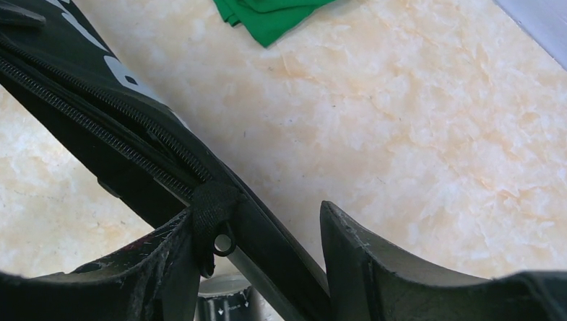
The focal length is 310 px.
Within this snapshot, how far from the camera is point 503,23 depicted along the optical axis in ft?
1.326

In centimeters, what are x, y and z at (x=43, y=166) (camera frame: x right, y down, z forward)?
(-27.0, 0.7, 34.0)

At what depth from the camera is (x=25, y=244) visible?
1.092 feet

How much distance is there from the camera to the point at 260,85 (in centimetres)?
36.9

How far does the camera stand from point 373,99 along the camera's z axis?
0.381 m

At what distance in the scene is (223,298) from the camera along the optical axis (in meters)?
0.286

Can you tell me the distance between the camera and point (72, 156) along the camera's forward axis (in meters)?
0.344

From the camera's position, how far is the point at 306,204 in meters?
0.365

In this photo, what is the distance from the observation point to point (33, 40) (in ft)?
0.586

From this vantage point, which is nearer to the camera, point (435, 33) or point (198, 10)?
point (198, 10)

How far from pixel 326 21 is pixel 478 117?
0.223 metres

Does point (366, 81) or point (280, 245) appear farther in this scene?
point (366, 81)

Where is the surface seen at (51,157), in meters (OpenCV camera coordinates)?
(-0.262, -0.003, 0.342)

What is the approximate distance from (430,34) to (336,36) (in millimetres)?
120

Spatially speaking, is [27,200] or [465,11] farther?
[465,11]

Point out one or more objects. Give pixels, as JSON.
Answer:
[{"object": "small ring", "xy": [231, 247]}]

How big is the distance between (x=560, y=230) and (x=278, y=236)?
0.422 metres

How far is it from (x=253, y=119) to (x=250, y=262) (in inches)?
9.27
